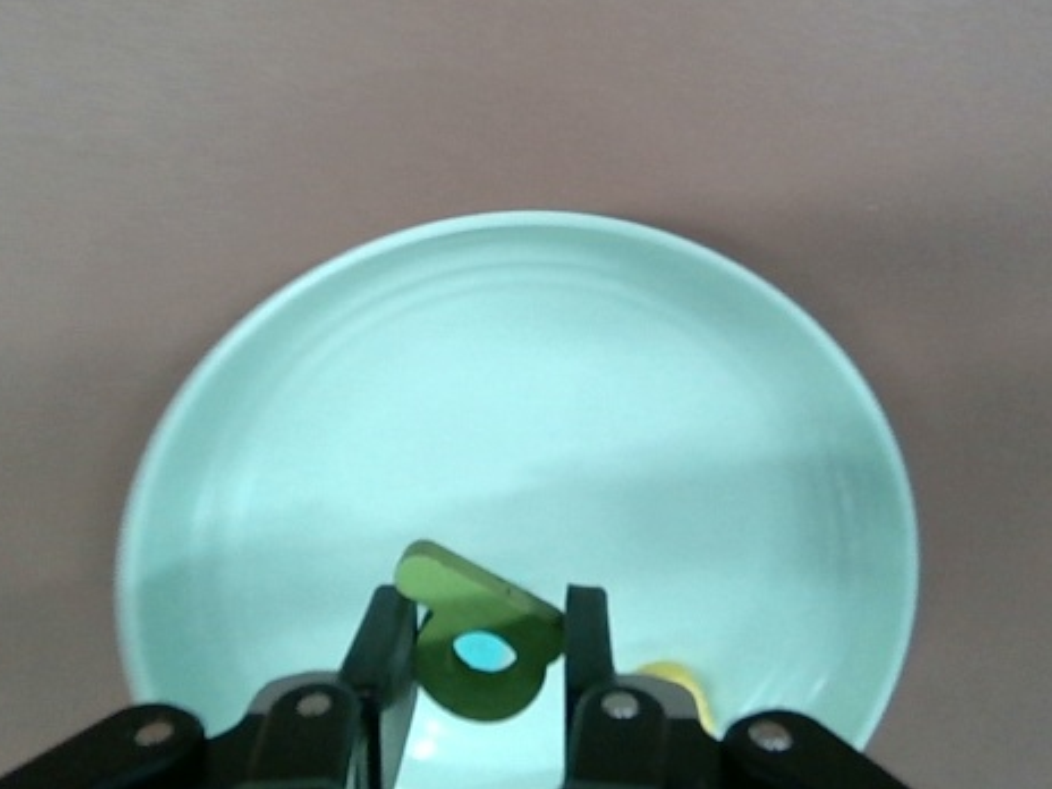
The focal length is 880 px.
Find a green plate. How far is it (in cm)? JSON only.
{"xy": [563, 397], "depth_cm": 23.0}
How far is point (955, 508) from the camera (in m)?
0.249
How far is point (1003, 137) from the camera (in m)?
0.230
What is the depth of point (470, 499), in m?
0.234
